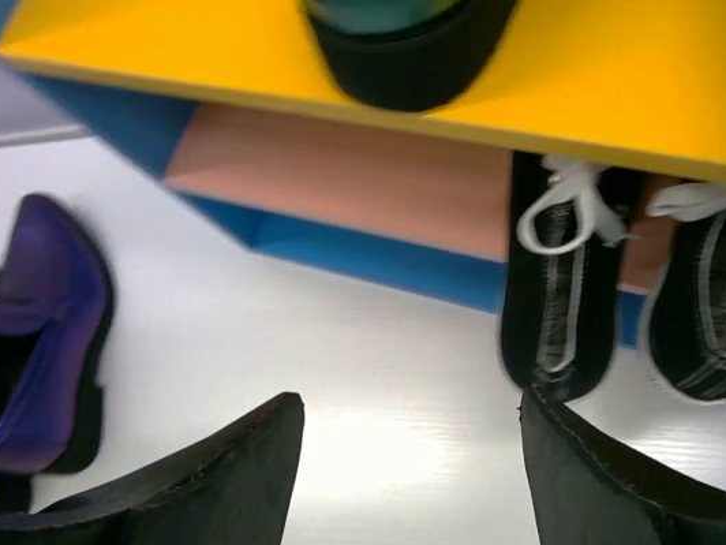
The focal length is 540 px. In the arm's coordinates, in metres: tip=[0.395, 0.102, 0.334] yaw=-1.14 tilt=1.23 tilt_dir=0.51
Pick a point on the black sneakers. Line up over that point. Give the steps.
Black sneakers: at (564, 314)
Where the gripper would land: (508, 481)
Gap right in the picture ≈ 0.047 m
Gap up in the picture ≈ 0.060 m
Picture right, in the arm's axes = (cos(yaw), sin(yaw)) = (cos(-1.14), sin(-1.14)) = (0.418, -0.909)
Picture up, in the arm's axes = (-sin(yaw), cos(yaw)) = (0.909, 0.418)
Move = gap right × picture right + gap up × picture up = 0.047 × (0.418, -0.909) + 0.060 × (0.909, 0.418) = (0.074, -0.018) m
Goal = tip + move = (0.395, 0.102) + (0.074, -0.018) = (0.469, 0.084) m
Length of the move = √(0.074² + (-0.018)²) = 0.076 m
Lined up before the move (within 0.02 m)? 0.076 ≥ 0.02, so no
